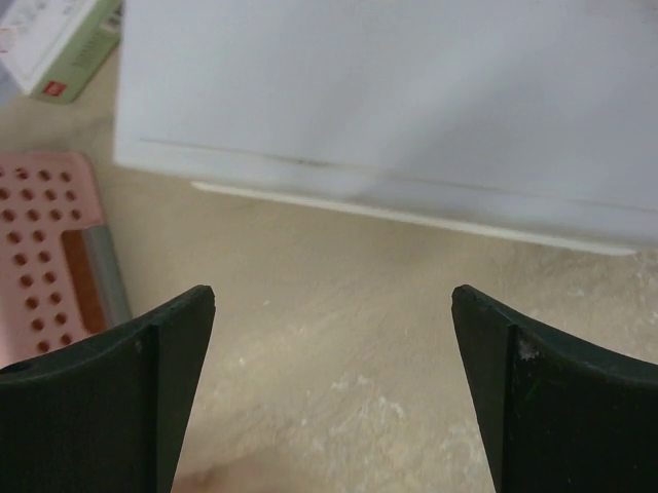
what depth is the spot at (x=474, y=16) at
1) 16 cm
2) 8 cm
1
the spot at (x=108, y=300) or the spot at (x=501, y=172) nearer to camera
1) the spot at (x=108, y=300)
2) the spot at (x=501, y=172)
2
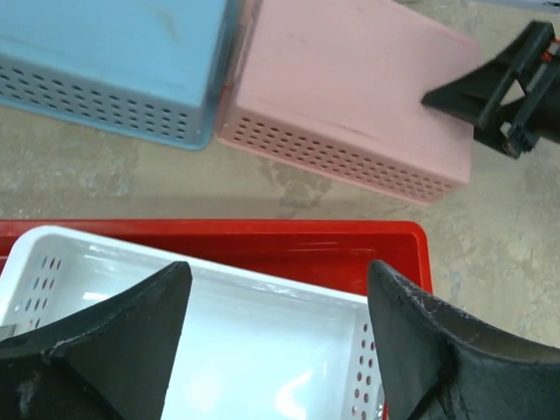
what depth is the spot at (x=26, y=50) at
1) 65 cm
2) 31 cm
2
